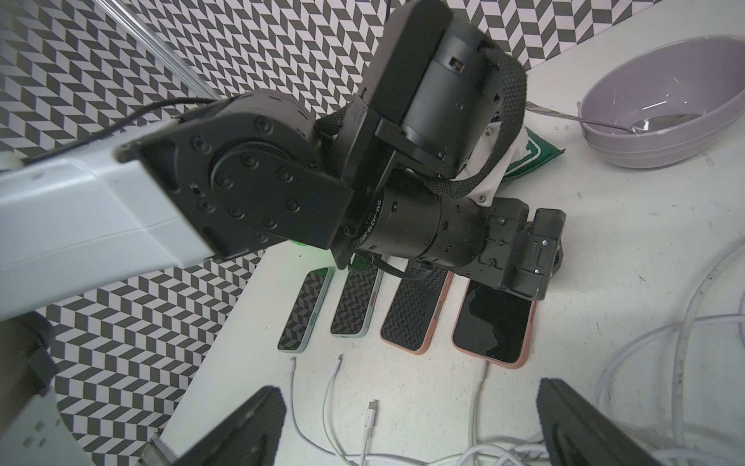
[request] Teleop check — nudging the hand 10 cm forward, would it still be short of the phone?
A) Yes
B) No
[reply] A
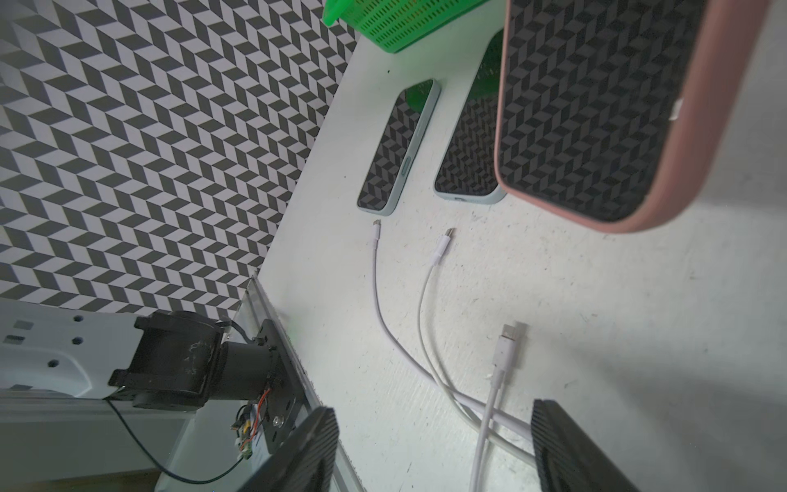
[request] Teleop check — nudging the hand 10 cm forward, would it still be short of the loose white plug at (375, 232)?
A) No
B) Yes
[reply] B
